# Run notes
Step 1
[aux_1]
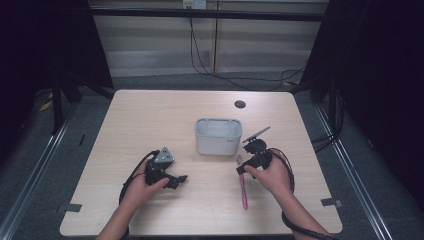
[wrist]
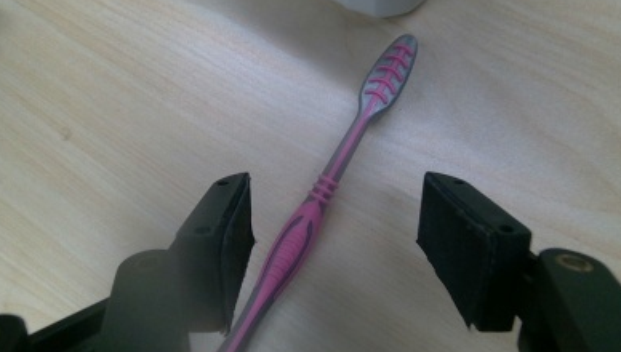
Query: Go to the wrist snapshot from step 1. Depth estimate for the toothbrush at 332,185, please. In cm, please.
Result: About 12.2 centimetres
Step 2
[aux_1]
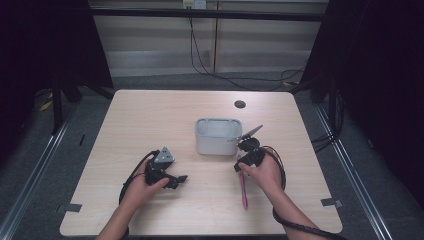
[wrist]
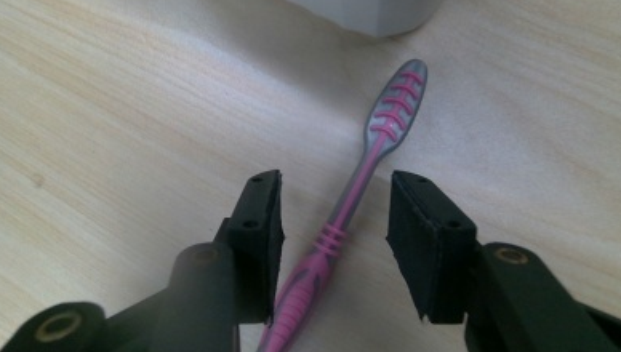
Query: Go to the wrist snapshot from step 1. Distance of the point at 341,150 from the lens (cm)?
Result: About 12.0 centimetres
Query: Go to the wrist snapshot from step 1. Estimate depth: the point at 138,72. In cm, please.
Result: About 15.3 centimetres
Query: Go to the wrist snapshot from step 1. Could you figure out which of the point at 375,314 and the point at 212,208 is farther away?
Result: The point at 375,314
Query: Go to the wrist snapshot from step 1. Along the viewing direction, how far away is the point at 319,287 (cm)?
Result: About 13.6 centimetres
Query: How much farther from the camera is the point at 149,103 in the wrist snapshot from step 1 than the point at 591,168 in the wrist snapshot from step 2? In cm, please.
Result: 3.7 centimetres
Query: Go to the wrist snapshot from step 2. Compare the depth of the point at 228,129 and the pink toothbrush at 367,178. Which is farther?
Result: The point at 228,129
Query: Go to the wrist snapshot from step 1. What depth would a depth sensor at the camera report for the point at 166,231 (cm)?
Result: About 14.7 centimetres
